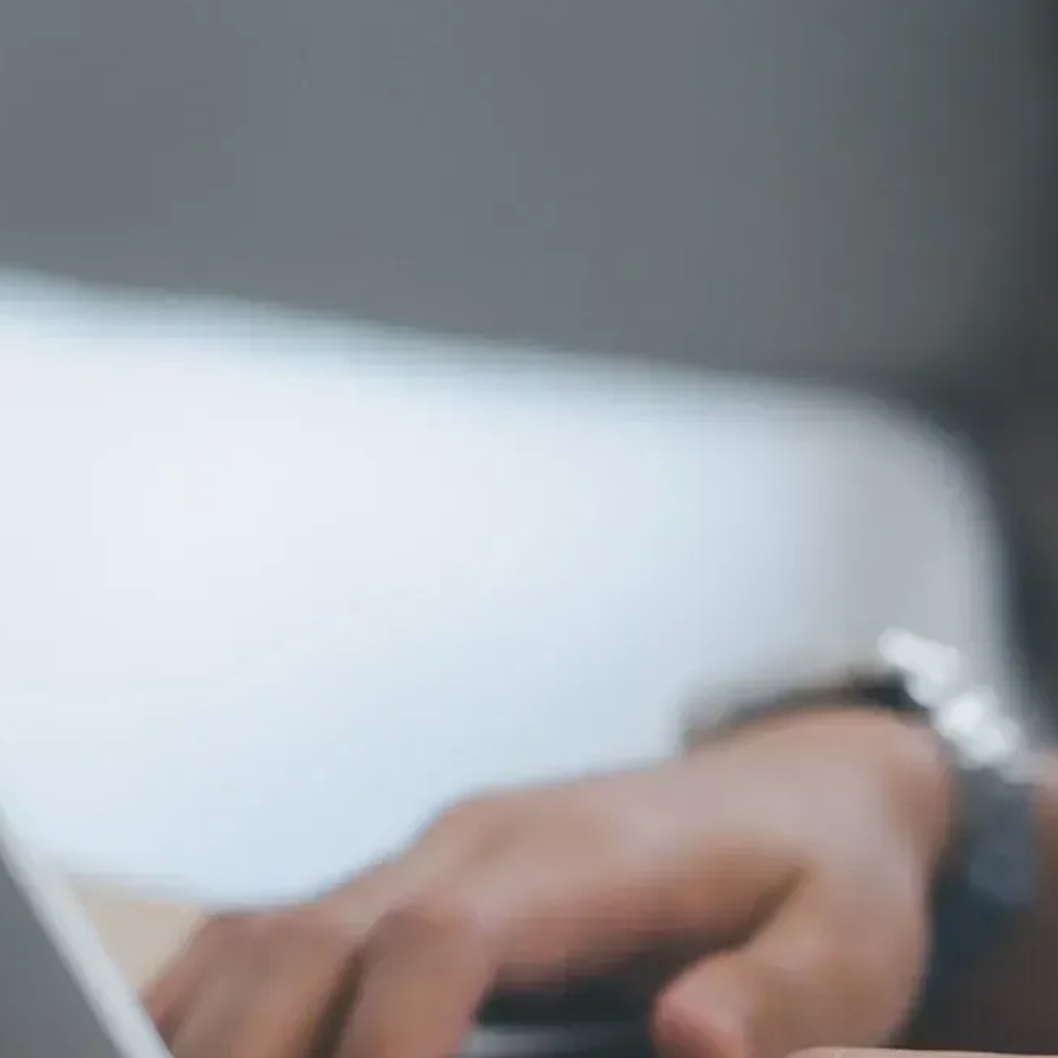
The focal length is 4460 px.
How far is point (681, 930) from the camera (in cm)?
83.2
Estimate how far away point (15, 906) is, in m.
0.492
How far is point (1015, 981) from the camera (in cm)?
92.8
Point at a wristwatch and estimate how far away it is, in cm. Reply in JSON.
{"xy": [978, 781], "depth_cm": 91.6}
